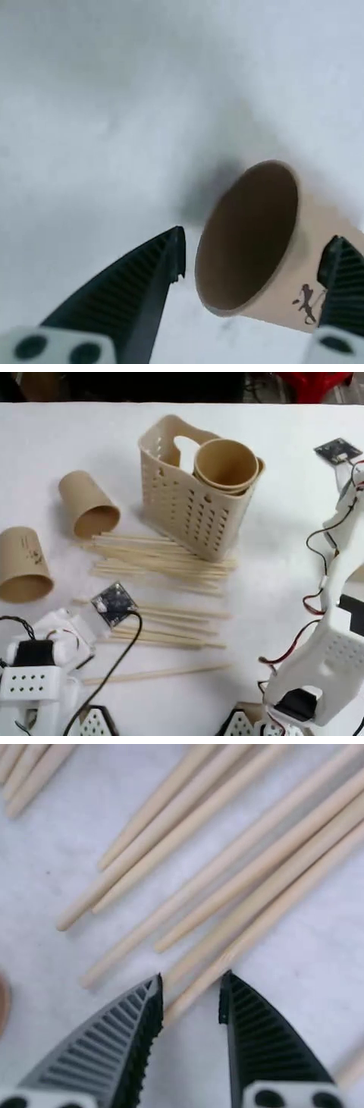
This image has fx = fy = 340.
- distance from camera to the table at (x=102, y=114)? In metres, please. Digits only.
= 0.179
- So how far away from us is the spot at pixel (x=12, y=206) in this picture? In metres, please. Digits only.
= 0.194
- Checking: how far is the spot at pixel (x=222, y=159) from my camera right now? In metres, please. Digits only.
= 0.187
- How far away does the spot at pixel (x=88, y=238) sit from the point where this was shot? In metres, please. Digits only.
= 0.201
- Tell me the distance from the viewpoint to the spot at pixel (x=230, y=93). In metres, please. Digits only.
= 0.176
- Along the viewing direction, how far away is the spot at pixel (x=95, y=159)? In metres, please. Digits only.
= 0.186
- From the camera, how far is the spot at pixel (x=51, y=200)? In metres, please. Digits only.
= 0.193
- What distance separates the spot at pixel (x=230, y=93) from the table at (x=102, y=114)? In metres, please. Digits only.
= 0.067
